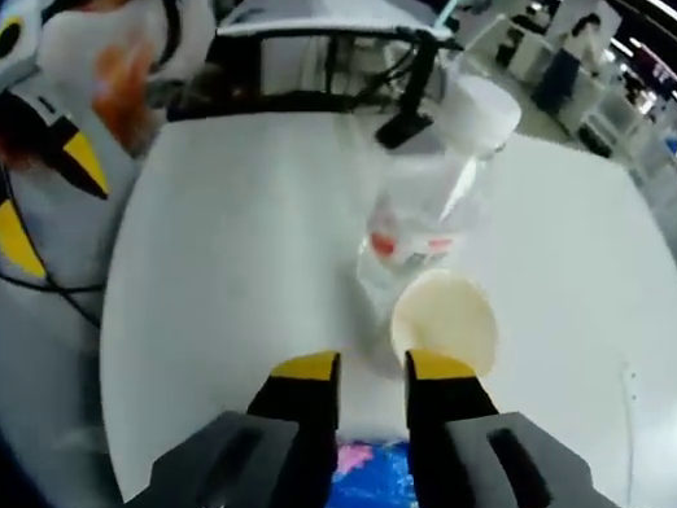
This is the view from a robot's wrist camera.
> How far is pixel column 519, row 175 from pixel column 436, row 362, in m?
about 0.363 m
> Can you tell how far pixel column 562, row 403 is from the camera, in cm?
about 17.7 cm
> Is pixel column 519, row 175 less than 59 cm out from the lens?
yes
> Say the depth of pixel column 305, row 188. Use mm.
about 270 mm
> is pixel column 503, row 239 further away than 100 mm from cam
yes
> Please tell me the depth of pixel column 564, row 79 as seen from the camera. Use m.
about 1.693 m
